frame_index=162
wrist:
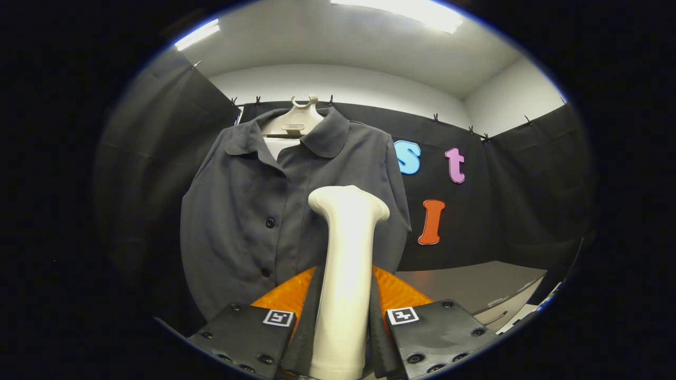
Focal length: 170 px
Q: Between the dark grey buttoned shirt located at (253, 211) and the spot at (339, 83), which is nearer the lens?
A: The dark grey buttoned shirt located at (253, 211) is closer to the camera.
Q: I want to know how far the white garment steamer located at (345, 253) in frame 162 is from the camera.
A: It's about 12.2 cm away.
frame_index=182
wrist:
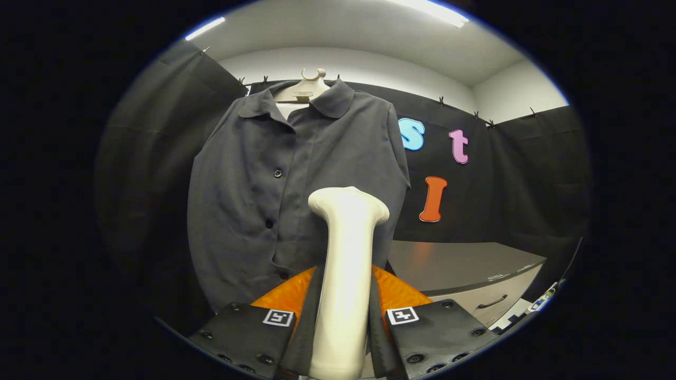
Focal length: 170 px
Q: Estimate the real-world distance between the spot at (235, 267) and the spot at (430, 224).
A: Around 112.0 cm.
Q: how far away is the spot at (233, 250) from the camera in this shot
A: It's roughly 25.5 cm from the lens.
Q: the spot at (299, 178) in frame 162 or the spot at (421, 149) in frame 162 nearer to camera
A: The spot at (299, 178) in frame 162 sits closer.
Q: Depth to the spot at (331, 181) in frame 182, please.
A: Roughly 28.3 cm.
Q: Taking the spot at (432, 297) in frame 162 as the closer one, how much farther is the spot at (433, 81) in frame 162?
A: Something like 149.0 cm.
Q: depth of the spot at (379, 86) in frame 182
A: 108.2 cm or so.
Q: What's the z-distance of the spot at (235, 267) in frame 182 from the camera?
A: I'd estimate 25.1 cm.
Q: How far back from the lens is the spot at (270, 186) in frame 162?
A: Its depth is about 26.8 cm.
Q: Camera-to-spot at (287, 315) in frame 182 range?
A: 6.2 cm.
